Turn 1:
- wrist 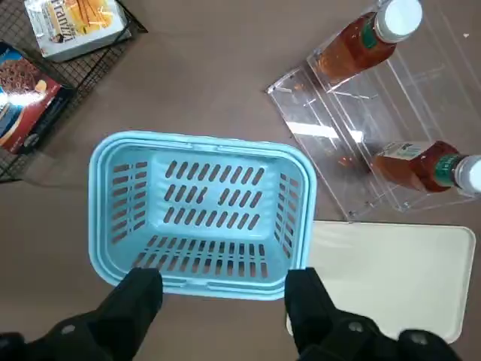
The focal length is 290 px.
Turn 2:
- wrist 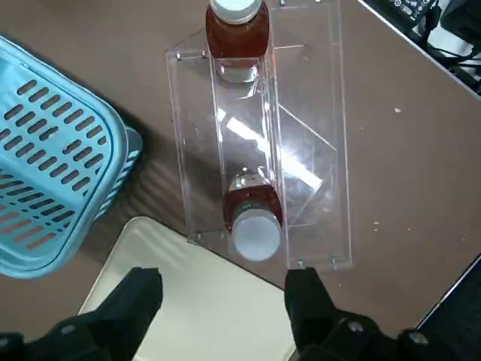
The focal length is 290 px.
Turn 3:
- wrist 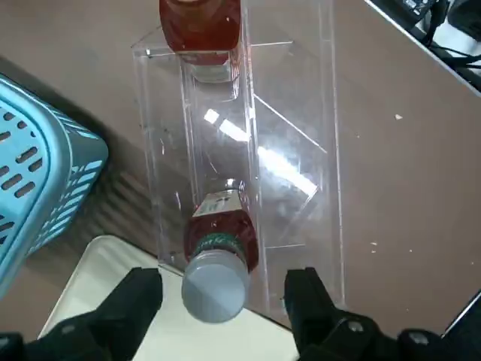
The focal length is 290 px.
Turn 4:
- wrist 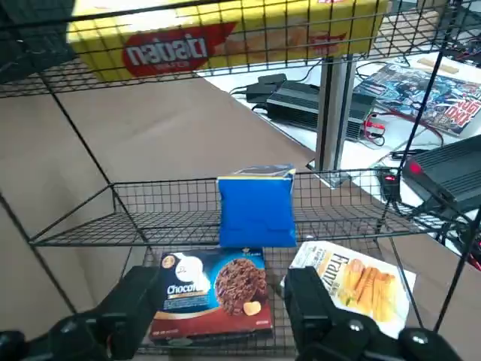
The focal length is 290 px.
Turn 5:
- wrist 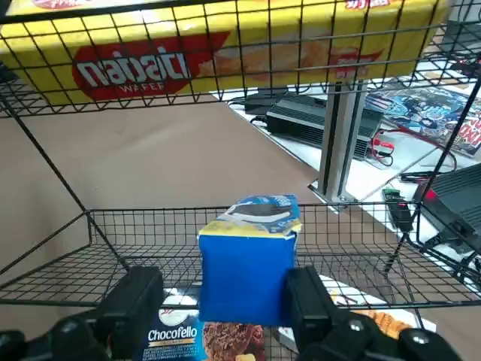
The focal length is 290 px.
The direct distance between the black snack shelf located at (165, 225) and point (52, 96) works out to 42.1 centimeters.
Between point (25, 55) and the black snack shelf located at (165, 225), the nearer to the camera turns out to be point (25, 55).
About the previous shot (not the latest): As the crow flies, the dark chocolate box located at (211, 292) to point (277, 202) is 23.5 centimeters.
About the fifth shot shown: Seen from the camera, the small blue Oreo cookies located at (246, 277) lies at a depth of 14.4 centimeters.
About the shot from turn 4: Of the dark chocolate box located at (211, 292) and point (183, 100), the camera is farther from point (183, 100).
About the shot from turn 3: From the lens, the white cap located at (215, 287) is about 16.7 centimeters away.
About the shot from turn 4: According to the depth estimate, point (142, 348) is 40.8 centimeters from the camera.
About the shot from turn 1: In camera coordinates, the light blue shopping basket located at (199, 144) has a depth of 40.5 centimeters.
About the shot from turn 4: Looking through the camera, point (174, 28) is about 17.4 centimeters away.
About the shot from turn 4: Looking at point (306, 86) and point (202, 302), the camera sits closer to point (202, 302).
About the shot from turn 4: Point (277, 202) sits 21.3 centimeters from the camera.
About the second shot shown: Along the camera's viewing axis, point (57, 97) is 48.1 centimeters out.
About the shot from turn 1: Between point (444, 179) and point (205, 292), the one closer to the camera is point (444, 179).
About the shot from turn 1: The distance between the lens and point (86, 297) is 62.7 centimeters.
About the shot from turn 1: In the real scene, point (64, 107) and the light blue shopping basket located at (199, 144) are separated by 33.2 centimeters, point to point.
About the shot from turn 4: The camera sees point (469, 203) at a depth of 47.6 centimeters.
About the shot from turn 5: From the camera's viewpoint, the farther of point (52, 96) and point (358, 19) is point (52, 96).
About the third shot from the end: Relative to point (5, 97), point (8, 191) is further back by 18.6 centimeters.
